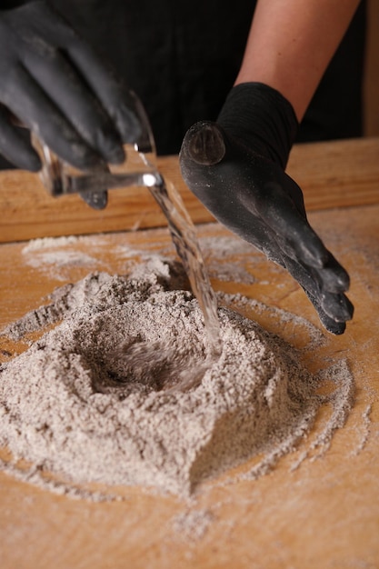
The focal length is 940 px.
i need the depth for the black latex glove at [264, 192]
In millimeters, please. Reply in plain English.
Roughly 623 millimeters.

